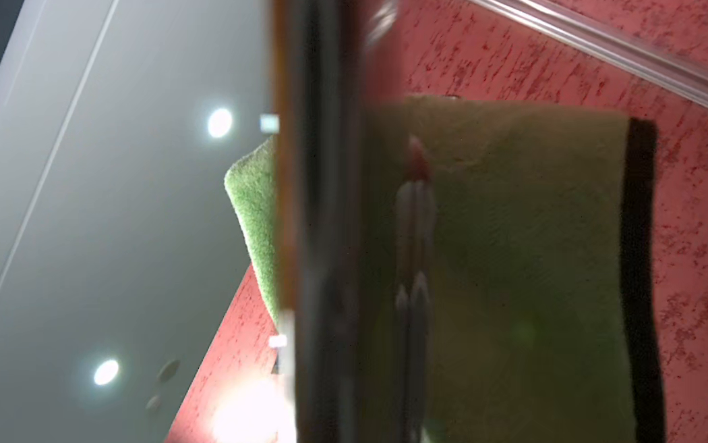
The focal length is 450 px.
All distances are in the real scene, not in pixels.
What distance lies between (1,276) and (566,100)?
196.9 cm

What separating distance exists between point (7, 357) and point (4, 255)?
1.607ft

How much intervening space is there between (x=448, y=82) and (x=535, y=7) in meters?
0.167

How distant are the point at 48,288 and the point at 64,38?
95.9cm

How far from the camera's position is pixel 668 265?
0.647 metres

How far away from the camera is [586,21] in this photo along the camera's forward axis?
2.210 ft

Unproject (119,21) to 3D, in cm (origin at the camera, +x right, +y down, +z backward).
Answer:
(-82.5, -65.5, -165.3)

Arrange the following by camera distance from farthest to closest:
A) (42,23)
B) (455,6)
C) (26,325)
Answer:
1. (26,325)
2. (42,23)
3. (455,6)

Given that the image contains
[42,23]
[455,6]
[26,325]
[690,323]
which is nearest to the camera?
[690,323]

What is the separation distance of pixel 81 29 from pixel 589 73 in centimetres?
158.3

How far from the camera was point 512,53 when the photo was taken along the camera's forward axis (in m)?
0.740

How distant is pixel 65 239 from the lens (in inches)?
74.15

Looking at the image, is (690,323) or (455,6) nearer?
(690,323)

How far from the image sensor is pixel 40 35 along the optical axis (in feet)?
4.831

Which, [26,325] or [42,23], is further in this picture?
[26,325]

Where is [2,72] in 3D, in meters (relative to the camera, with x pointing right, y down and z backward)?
(-1.098, -0.433, -1.479)

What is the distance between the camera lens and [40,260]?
1835mm

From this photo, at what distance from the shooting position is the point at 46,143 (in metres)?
1.641

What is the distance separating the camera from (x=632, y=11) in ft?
1.965

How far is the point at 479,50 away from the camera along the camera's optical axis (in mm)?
758

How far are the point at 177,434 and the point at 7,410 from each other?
1.670 metres

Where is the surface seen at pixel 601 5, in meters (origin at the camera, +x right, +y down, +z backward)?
(0.347, -0.282, -0.626)
